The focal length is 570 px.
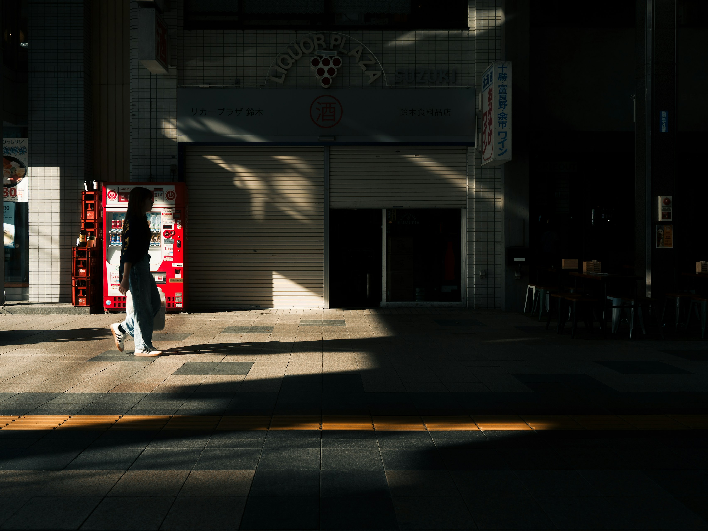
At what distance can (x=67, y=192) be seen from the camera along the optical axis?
1202 cm

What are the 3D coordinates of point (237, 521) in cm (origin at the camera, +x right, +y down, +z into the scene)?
(-59, 130, 288)

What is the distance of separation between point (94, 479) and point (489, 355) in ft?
17.1

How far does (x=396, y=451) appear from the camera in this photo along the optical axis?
3894 millimetres

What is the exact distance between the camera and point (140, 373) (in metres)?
6.20

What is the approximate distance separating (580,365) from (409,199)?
21.0 ft

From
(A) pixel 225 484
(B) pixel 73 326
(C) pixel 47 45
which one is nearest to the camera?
(A) pixel 225 484

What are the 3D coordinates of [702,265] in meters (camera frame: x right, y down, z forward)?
(6.22, 0.00, 10.32)

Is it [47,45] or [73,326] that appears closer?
[73,326]

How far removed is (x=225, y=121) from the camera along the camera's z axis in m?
12.1

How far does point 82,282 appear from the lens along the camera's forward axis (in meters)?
11.4

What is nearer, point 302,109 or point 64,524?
point 64,524

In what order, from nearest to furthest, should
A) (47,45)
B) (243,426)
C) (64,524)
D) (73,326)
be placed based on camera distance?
(64,524)
(243,426)
(73,326)
(47,45)

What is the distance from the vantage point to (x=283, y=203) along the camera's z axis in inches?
487

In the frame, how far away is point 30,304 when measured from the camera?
1170 cm

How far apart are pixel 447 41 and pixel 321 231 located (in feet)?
16.2

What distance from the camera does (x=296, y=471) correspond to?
353 centimetres

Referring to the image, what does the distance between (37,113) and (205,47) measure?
3.82m

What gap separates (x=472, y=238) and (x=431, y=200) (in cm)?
121

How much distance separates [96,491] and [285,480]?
107 centimetres

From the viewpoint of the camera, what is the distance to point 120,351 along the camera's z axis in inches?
293

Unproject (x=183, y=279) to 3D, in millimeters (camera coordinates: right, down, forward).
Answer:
(-3486, 277, 11571)
